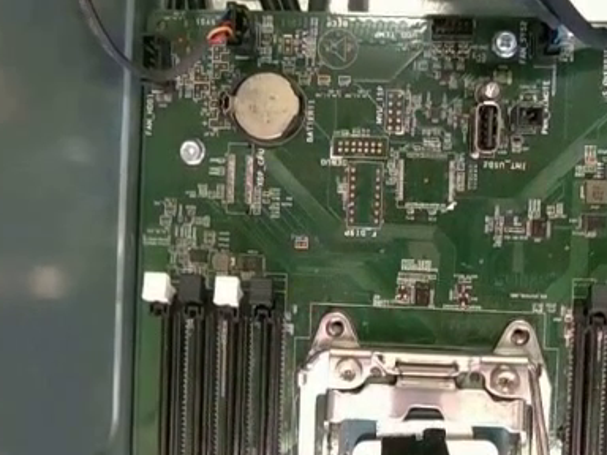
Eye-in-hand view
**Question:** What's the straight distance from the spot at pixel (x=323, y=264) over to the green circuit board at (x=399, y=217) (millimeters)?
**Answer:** around 27 mm

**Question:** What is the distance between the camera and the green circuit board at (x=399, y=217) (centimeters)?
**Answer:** around 19 cm

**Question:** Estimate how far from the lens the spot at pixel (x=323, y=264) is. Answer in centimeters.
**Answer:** around 19 cm

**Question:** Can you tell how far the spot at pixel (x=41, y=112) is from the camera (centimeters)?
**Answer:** around 16 cm

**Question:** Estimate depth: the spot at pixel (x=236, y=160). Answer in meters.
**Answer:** around 0.20 m

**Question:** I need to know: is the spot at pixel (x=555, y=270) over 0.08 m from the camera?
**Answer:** yep

